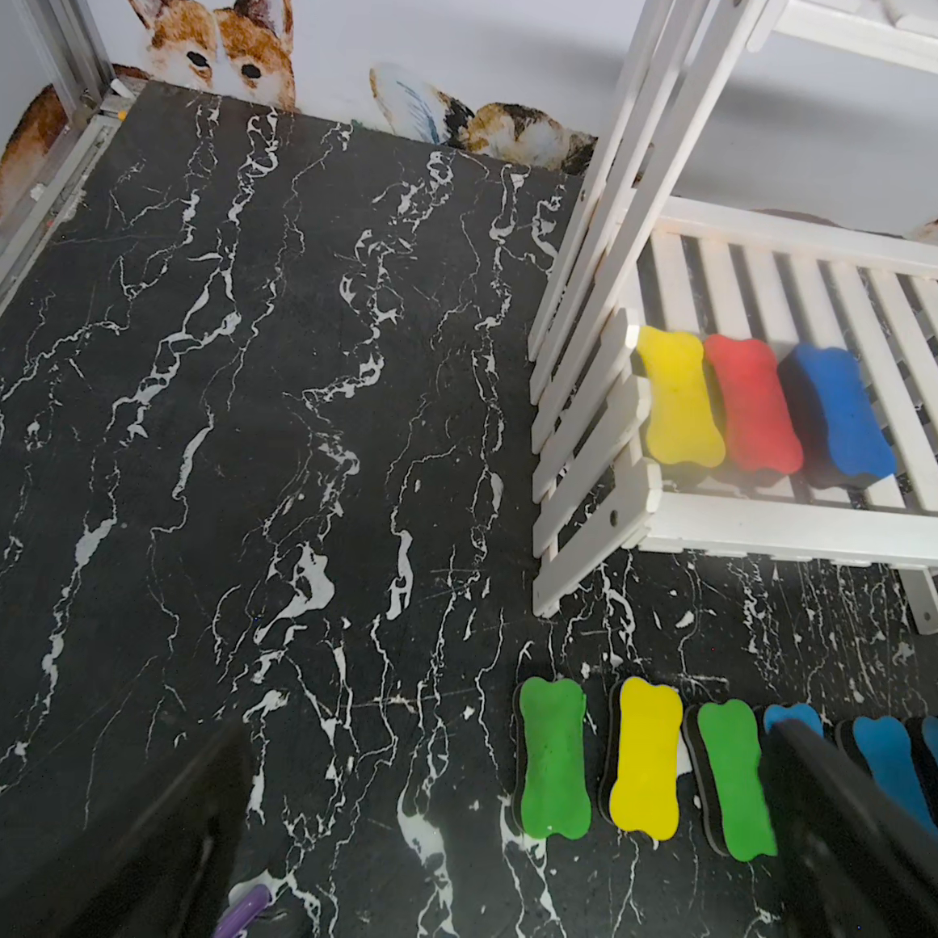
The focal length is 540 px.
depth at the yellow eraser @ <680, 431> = 9.4in
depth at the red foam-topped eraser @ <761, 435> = 9.6in
